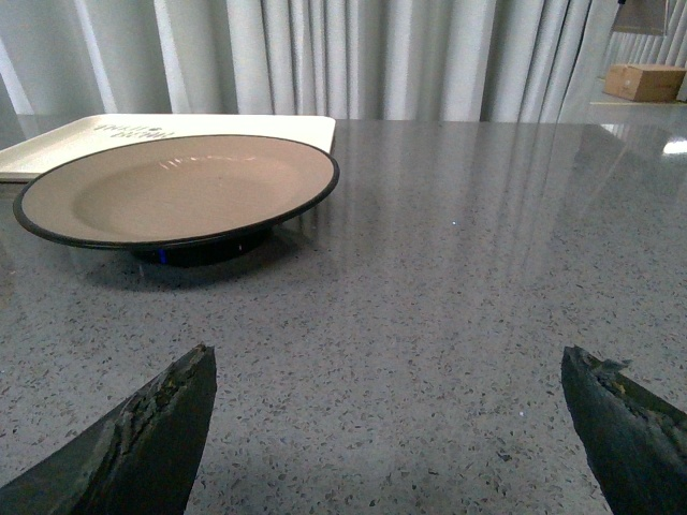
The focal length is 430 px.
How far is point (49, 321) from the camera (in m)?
0.256
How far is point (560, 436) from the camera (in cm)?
18.5
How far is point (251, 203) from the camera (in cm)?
36.2
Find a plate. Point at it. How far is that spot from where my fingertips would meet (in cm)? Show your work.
Where the fingertips would meet: at (377, 358), depth ≈ 10.0 cm
Plate: at (177, 188), depth ≈ 38.4 cm
Ahead = object depth - fingertip depth = 38.4 - 10.0 = 28.4 cm
Right of the fingertips ≈ -15.8 cm
Down from the fingertips ≈ -9.0 cm
Total distance = √(ahead² + right² + down²) = √(28.4² + (-15.8)² + (-9.0)²) = 33.7 cm
